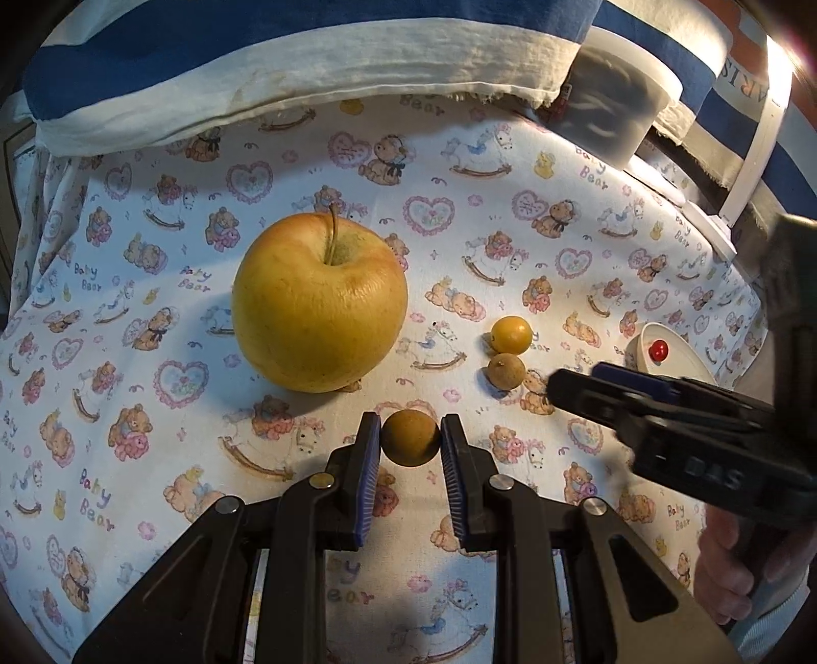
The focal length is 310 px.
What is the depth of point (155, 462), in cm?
11.0
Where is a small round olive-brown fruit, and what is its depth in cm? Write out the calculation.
Position in the image: (409, 434)
Edge pixels: (410, 409), (410, 467)
Apparent span = 467 - 409 = 58 px
Physical span ≈ 2.2 cm
Depth = focal length * physical span / apparent span = 310 * 2.2 / 58 = 11.8 cm
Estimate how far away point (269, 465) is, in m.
0.131
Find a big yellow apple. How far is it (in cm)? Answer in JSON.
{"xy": [313, 324], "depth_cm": 11.7}
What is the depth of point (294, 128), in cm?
15.7
